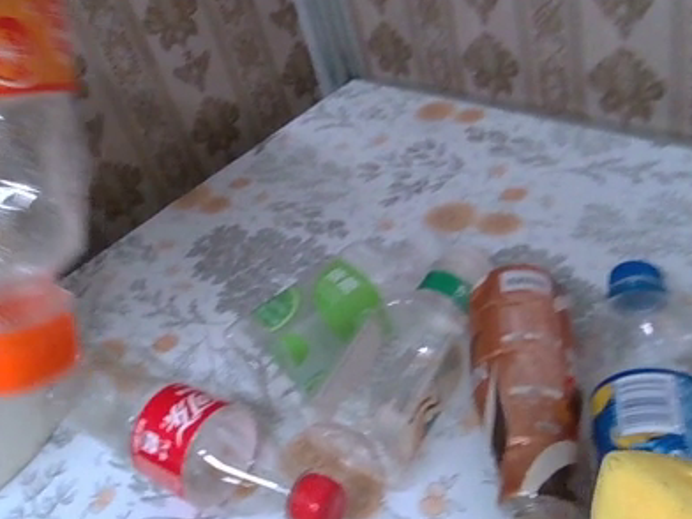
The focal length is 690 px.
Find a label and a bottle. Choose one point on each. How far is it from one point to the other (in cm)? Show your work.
Label: at (165, 429), depth ≈ 39.5 cm
Bottle: at (376, 405), depth ≈ 38.5 cm
Difference in the image plane ≈ 12.1 cm
Depth difference = 39.5 - 38.5 = 1.0 cm
Distance = √(difference in the image plane² + depth difference²) = √(12.1² + 1.0²) = 12.1 cm
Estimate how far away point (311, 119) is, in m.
0.78
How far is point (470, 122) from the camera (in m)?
0.67
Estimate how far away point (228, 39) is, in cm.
78.3
